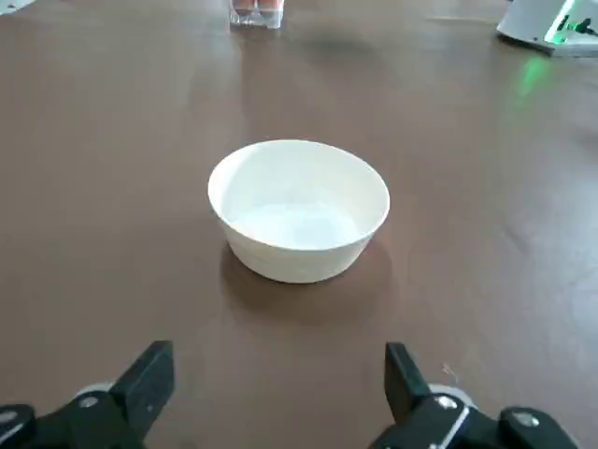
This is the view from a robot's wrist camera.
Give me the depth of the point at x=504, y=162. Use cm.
38.2 centimetres

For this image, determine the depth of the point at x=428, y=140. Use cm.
40.3 centimetres

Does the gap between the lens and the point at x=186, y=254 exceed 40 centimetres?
no

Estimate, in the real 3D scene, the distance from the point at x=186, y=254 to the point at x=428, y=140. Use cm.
29.2 centimetres

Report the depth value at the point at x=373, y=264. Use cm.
26.1 centimetres

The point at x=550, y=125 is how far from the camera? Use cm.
45.9 centimetres

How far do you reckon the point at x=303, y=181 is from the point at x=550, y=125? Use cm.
37.3 centimetres

